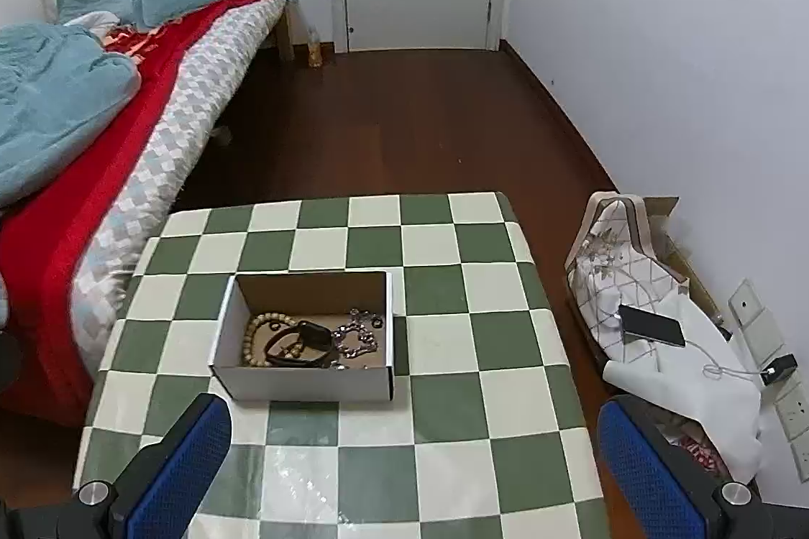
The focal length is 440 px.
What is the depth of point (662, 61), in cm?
94.6
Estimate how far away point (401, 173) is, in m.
1.456
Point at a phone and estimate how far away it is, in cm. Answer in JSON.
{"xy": [638, 323], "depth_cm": 79.4}
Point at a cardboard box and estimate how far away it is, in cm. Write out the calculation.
Position in the image: (318, 297)
Opposite edges: (302, 272), (302, 401)
Size in the image = 401 − 272 = 129 px
Real size ≈ 13.9 cm
Distance = focal length × real size / size in the image = 440 × 13.9 / 129 = 47.4 cm
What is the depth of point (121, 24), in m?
1.501
